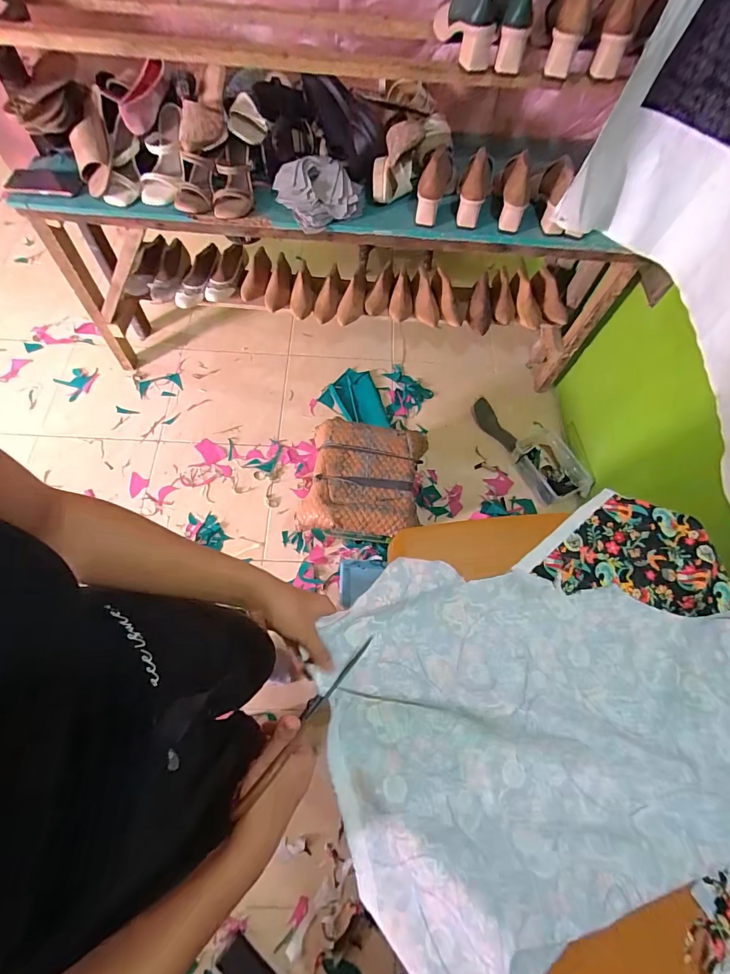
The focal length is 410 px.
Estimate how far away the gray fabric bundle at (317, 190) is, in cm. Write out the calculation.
Edges: (291, 161), (344, 220)
Actual span ≈ 18.8 cm
Span in pixels = √((344 - 291)² + (220 - 161)²) = 79 px
Depth = focal length · actual span / span in pixels = 410 · 18.8 / 79 = 97.6 cm
